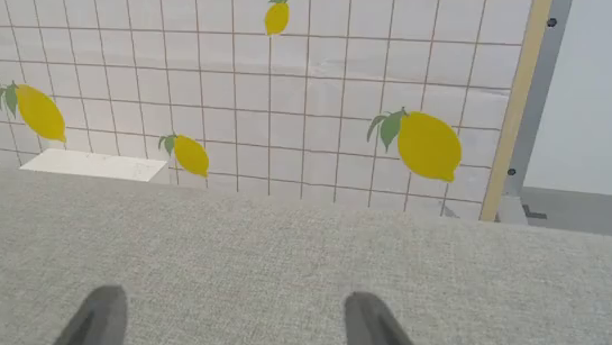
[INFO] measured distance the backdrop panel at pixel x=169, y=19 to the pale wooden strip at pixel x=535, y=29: 440 mm
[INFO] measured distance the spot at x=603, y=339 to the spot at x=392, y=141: 583 mm
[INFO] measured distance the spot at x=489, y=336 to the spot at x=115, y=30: 720 mm
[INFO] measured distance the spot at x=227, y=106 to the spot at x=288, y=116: 87 mm
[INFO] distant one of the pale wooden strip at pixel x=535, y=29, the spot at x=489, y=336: the pale wooden strip at pixel x=535, y=29
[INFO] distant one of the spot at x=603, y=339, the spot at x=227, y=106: the spot at x=227, y=106
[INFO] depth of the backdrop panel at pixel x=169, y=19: 756 mm
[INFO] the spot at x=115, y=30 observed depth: 777 mm
